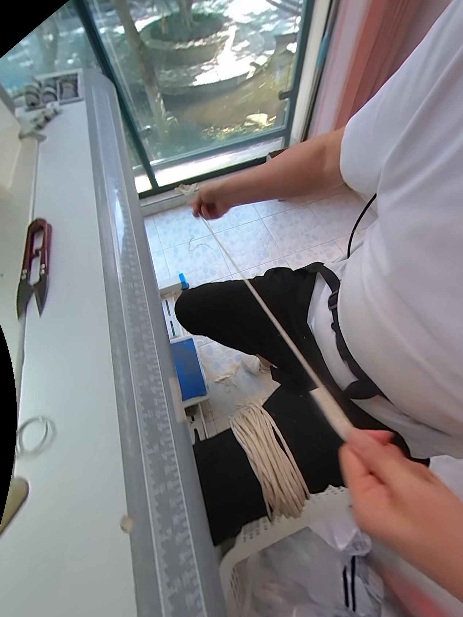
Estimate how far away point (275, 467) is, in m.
0.285
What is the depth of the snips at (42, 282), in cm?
22.1
